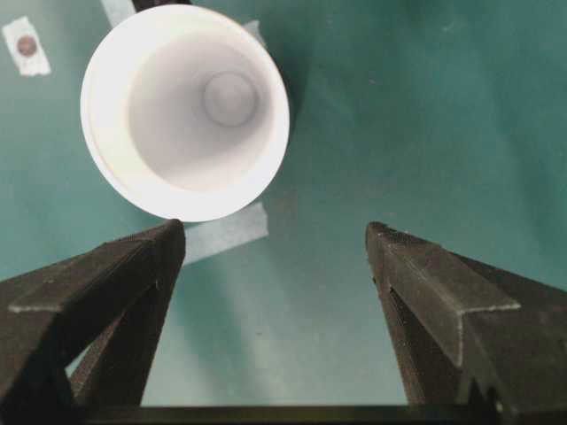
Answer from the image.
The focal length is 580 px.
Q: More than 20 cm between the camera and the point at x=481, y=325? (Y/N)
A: N
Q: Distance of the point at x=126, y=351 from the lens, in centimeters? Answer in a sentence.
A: The point at x=126, y=351 sits about 12.0 cm away.
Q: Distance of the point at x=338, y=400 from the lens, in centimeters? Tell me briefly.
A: About 32.0 cm.
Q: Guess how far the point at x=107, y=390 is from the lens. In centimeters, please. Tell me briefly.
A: Close to 11.2 cm.
